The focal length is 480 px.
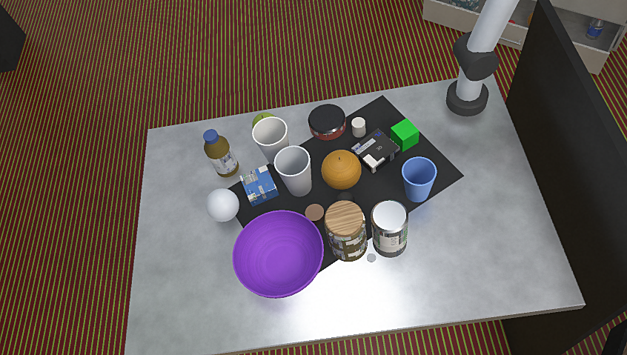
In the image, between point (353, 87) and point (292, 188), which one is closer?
point (292, 188)

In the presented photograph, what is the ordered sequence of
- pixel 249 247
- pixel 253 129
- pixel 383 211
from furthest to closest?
pixel 253 129 > pixel 249 247 > pixel 383 211

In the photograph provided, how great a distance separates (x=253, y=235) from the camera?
3.177 ft

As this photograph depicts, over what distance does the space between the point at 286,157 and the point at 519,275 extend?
0.50 metres

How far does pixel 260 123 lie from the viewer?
1038mm

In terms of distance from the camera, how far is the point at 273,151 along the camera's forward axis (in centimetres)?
102.3

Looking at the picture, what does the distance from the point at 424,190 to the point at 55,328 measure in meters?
1.57

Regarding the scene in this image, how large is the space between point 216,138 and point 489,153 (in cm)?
57.6

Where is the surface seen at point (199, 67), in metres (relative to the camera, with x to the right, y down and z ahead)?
(-0.573, -0.556, 2.436)

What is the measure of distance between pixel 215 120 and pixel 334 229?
1.615 feet

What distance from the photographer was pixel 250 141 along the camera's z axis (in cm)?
113.3

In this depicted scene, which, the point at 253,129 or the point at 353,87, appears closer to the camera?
the point at 253,129

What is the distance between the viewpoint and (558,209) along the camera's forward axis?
104.2cm

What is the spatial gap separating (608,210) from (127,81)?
2244mm

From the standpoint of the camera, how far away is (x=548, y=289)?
86.8 cm

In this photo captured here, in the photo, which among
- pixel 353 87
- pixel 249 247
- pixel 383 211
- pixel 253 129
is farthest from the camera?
pixel 353 87

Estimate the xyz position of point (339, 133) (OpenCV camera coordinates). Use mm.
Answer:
(57, -100, 1088)

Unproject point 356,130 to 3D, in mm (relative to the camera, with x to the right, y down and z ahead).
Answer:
(96, -104, 1074)

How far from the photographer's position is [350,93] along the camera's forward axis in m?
2.21

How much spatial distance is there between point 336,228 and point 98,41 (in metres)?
2.33

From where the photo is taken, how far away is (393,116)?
3.650 ft

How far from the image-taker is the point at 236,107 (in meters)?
2.26
